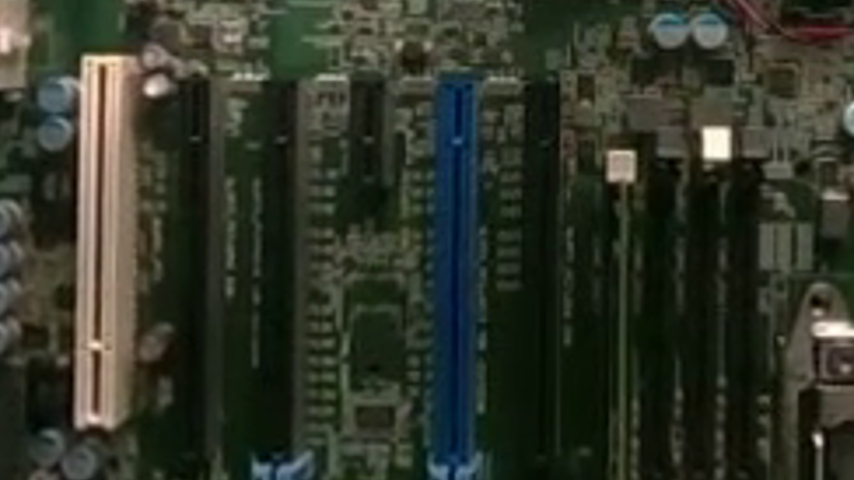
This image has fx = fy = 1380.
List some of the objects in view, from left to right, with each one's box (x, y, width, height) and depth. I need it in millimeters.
1. white expansion slot: [74, 56, 66, 375], 318 mm
2. black memory slot: [164, 77, 64, 399], 324 mm
3. black memory slot: [248, 81, 60, 378], 329 mm
4. black memory slot: [343, 77, 49, 151], 326 mm

